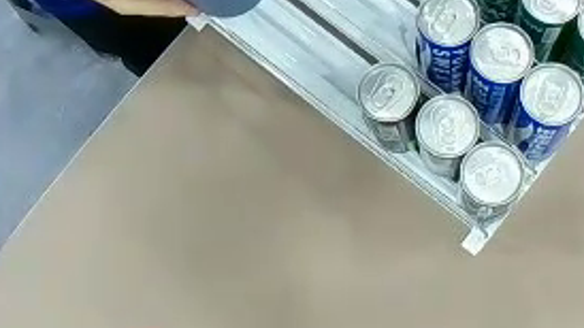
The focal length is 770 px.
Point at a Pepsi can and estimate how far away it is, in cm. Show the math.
Pixel: (501, 50)
Edge pixels: (470, 71), (523, 78)
Span in the image = sqrt((523 - 470)^2 + (78 - 71)^2) = 53 px
Actual span: about 4.2 cm
Distance = focal length * actual span / span in the image = 770 * 4.2 / 53 = 61.0 cm
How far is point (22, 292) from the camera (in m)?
0.723
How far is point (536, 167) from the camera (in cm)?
71.5
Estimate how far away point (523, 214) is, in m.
0.715
